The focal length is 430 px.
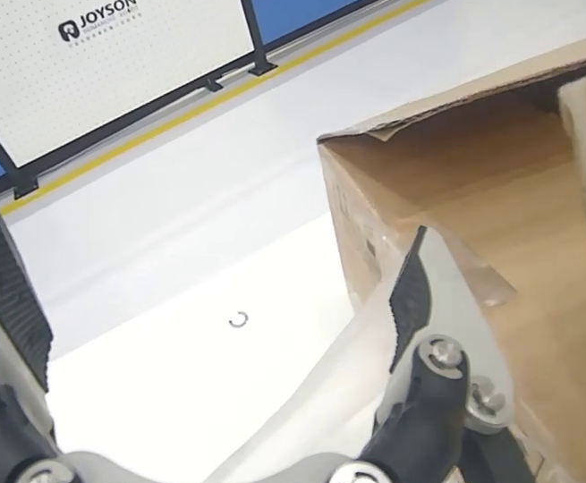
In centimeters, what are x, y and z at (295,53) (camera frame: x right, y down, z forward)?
(2.3, -109.8, 247.0)

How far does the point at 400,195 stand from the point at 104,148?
7.366 feet

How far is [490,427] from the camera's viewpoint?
89mm

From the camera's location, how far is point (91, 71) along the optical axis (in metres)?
1.932

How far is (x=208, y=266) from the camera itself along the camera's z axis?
4.460 ft

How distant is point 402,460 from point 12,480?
0.060m

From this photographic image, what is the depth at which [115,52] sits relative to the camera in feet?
6.390

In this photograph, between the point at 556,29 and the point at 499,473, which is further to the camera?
the point at 556,29

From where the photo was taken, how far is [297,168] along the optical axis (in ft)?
5.399

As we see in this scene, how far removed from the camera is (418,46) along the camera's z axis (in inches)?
85.04

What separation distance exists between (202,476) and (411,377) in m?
0.271

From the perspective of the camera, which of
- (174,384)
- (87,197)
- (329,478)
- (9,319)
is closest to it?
(329,478)

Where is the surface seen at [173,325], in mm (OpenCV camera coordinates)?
(-115, 82, 409)

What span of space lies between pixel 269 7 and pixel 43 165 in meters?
1.496

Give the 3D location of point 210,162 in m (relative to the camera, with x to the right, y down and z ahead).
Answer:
(-0.348, -0.342, 1.812)

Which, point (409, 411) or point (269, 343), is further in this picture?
point (269, 343)

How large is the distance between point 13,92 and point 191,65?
926 mm

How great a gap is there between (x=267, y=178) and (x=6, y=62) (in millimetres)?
1343

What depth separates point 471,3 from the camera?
7.877 feet

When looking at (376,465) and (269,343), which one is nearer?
(376,465)

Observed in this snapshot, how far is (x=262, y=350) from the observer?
1.225ft

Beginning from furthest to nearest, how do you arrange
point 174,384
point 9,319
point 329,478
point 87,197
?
point 87,197, point 174,384, point 9,319, point 329,478

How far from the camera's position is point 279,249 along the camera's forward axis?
0.457m
